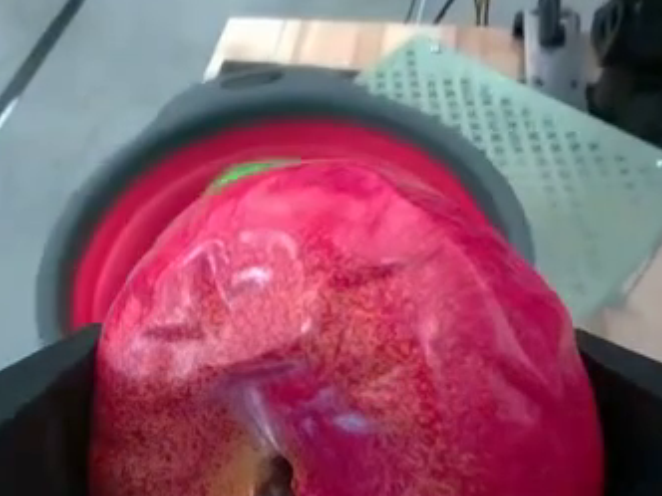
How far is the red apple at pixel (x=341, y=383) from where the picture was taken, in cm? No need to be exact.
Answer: Its depth is about 8 centimeters.
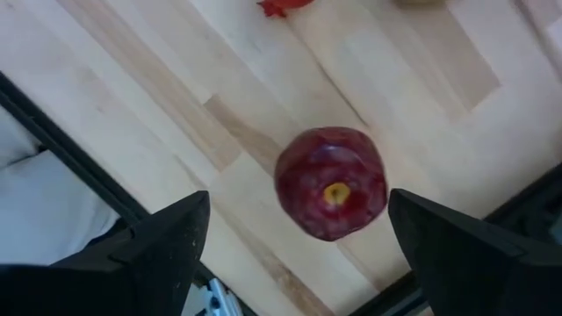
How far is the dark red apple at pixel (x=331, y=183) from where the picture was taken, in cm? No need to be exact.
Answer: Its depth is about 15 centimeters.
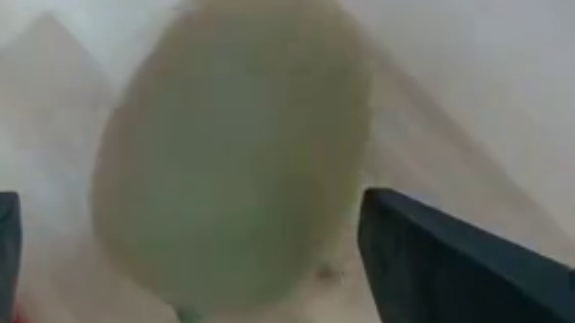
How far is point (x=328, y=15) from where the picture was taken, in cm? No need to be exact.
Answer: Its depth is about 17 centimeters.
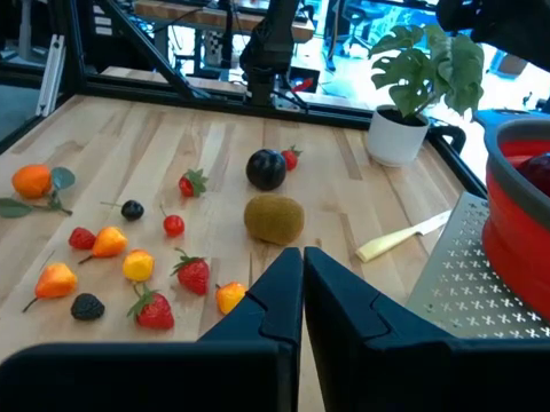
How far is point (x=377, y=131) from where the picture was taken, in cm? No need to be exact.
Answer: Its depth is about 63 centimeters.
